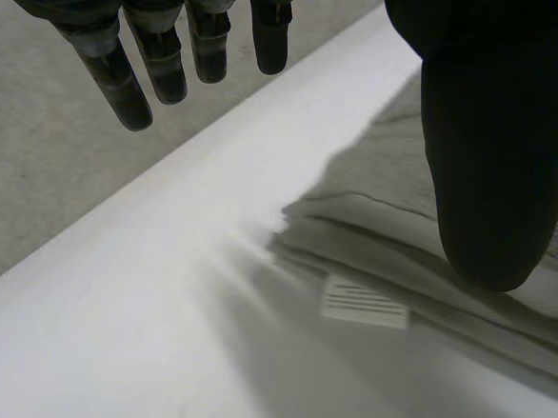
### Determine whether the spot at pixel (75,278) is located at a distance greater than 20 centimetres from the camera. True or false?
true

